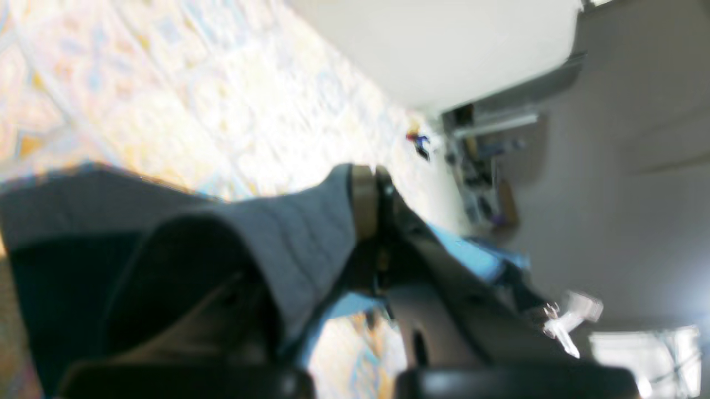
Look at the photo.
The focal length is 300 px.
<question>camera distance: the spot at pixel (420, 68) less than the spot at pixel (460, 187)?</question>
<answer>yes</answer>
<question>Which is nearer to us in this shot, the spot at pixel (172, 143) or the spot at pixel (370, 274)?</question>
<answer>spot at pixel (370, 274)</answer>
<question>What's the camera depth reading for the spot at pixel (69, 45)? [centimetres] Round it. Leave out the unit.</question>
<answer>23</answer>
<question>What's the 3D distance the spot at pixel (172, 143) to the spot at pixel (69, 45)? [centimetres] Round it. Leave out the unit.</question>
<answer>10</answer>
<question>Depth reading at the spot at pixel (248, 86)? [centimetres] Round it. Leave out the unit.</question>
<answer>39</answer>
